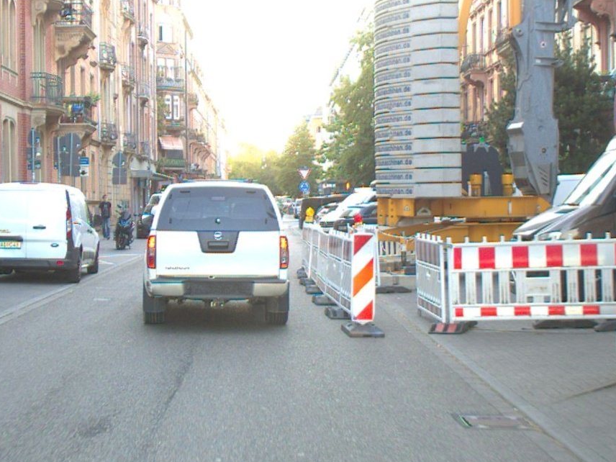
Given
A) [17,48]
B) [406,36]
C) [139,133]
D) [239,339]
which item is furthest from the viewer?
[139,133]

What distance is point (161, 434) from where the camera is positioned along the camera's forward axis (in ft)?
25.8

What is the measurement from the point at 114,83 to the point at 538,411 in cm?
5427

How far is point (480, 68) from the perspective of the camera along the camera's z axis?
63.6 m

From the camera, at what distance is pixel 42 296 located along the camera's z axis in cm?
1894

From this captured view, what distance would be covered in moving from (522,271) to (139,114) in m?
56.8

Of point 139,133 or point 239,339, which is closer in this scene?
point 239,339

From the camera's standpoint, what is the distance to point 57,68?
143 feet

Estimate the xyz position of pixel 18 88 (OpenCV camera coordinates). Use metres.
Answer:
(-9.17, -4.32, 36.46)

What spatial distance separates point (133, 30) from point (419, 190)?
50.1 metres

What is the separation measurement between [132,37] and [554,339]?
2336 inches

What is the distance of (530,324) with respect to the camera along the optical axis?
1456 centimetres

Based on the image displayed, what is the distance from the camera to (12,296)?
60.2 feet

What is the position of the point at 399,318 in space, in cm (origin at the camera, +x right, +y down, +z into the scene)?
(126, 115, 1602)

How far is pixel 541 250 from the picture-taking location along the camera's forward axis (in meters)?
14.1

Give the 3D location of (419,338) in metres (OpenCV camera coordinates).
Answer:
(1.32, 1.21, 13.79)

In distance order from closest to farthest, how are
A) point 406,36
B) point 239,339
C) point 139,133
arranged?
point 239,339 → point 406,36 → point 139,133

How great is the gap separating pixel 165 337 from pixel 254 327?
5.14ft

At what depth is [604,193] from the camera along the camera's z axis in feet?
52.3

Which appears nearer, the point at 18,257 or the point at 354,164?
the point at 18,257

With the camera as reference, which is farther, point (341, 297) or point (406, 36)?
point (406, 36)

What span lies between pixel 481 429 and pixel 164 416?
2303 mm

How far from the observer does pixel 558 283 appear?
15.8 meters
